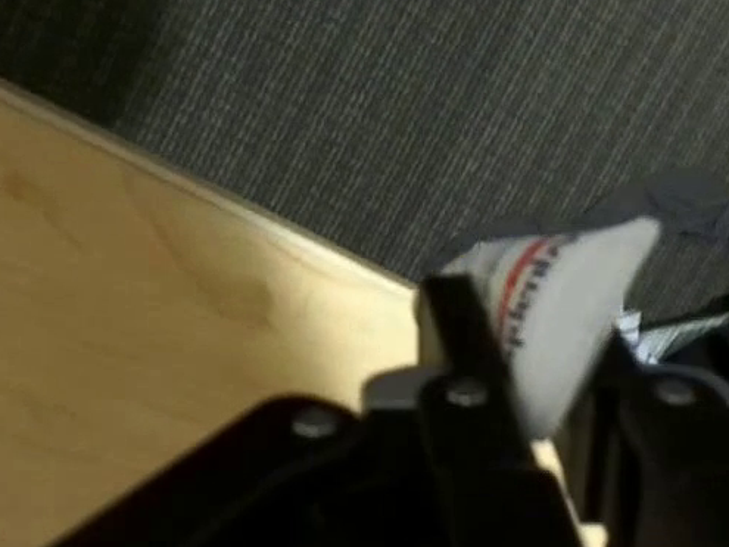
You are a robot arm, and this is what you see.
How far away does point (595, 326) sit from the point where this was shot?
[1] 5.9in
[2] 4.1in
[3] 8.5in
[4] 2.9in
1

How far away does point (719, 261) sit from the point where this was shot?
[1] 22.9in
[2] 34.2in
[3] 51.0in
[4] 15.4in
3

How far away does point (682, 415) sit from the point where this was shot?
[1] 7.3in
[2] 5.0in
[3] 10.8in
2

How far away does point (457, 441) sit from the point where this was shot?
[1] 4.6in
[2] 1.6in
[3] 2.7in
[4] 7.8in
1

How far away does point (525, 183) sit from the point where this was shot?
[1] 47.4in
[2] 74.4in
1

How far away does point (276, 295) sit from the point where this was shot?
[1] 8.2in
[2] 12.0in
2

